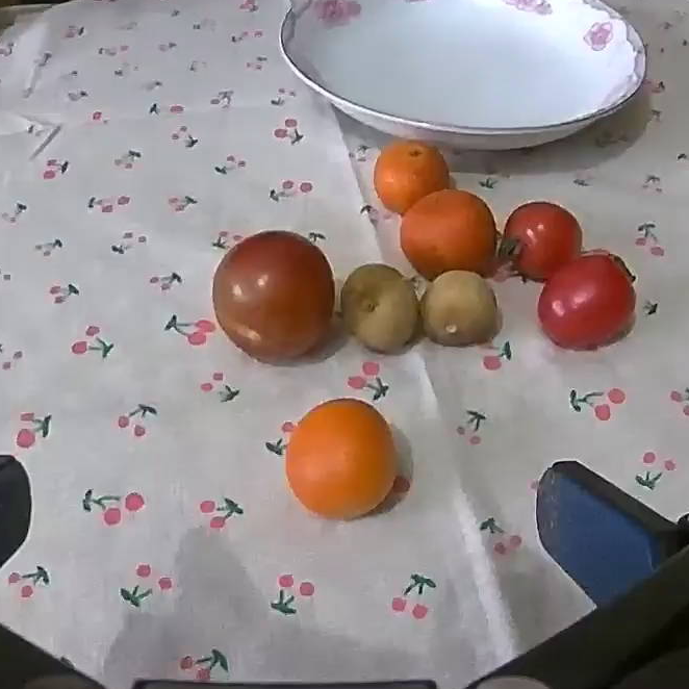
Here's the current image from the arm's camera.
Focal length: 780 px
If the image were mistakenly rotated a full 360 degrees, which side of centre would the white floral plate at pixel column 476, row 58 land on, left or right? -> Right.
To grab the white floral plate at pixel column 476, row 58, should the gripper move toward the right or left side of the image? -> Right.
